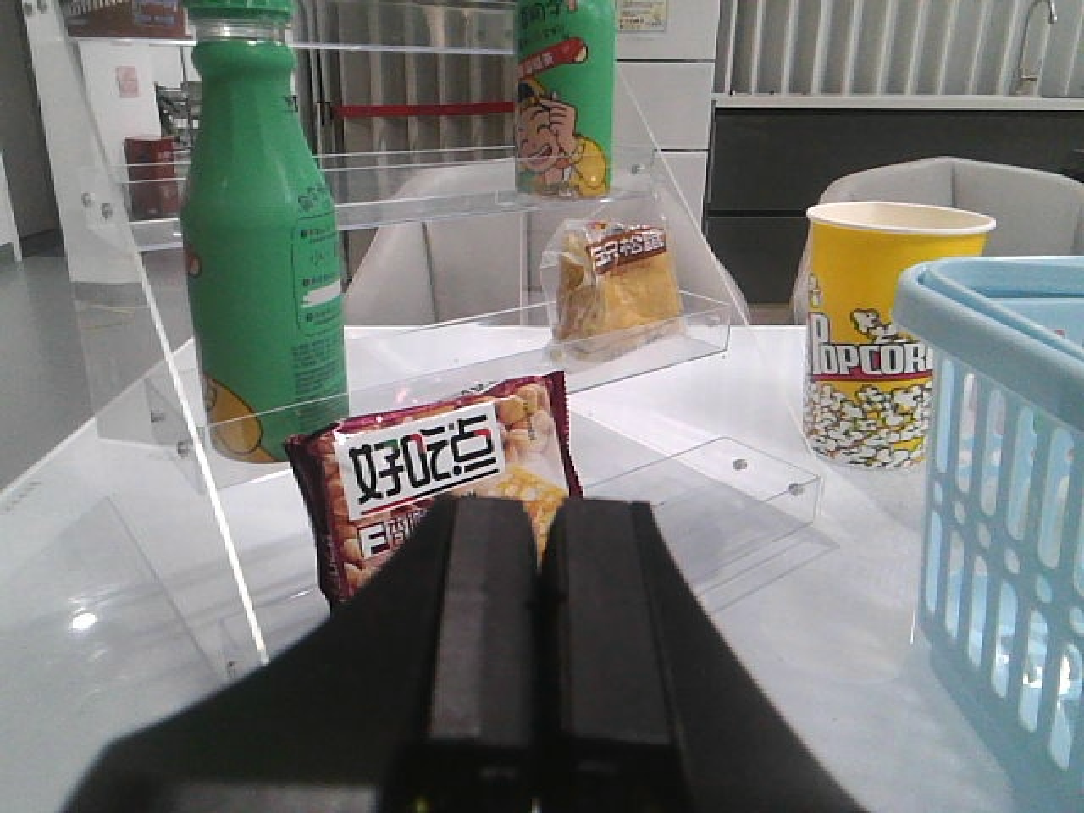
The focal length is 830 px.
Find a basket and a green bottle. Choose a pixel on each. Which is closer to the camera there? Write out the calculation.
Basket: at (1000, 320), depth ≈ 30.2 cm
Green bottle: at (258, 212), depth ≈ 34.4 cm
Depths: 30.2 < 34.4
Closer to the camera: basket
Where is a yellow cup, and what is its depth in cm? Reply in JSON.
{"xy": [868, 371], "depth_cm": 57.7}
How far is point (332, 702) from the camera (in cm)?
6.9
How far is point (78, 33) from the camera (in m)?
0.43
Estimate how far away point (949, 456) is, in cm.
36.5
